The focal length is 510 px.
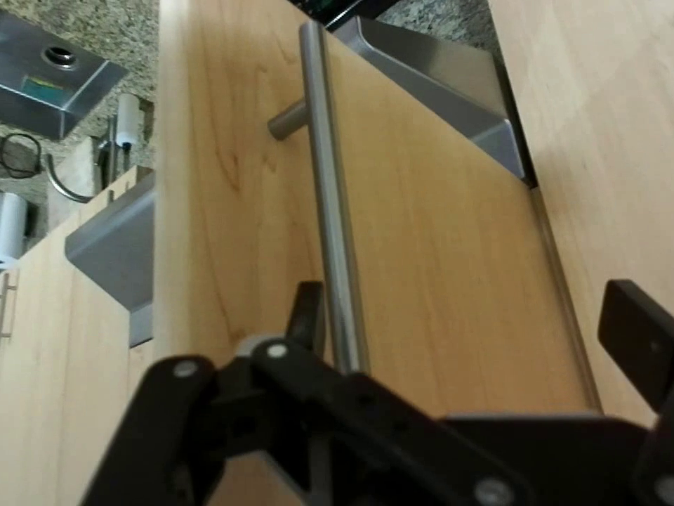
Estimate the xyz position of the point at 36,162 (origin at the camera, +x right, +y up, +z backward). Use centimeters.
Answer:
(-120.6, 36.3, -216.2)

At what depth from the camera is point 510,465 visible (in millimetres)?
82

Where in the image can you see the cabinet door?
[438,254]

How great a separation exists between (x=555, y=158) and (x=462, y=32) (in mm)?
593

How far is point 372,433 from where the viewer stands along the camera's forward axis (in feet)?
0.272

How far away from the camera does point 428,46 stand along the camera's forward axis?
60.7 cm

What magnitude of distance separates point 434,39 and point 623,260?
0.342 m

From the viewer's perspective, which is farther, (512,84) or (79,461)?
(79,461)

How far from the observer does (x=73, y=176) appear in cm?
218.8

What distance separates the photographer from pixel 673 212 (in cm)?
44.5

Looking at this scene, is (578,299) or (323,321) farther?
(578,299)

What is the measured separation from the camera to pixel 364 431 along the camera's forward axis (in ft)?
0.275

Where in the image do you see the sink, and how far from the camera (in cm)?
(10, 74), 186.9 cm

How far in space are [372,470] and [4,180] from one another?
2517 mm

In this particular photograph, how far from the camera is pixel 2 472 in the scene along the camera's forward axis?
1.087 meters

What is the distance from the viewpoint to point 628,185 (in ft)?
1.563

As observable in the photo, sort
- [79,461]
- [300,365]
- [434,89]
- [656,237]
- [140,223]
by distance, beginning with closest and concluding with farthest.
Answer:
[300,365] → [656,237] → [434,89] → [140,223] → [79,461]

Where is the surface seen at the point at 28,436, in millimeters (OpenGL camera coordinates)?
(-603, -360, -1054)

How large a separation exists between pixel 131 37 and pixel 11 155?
80.9cm
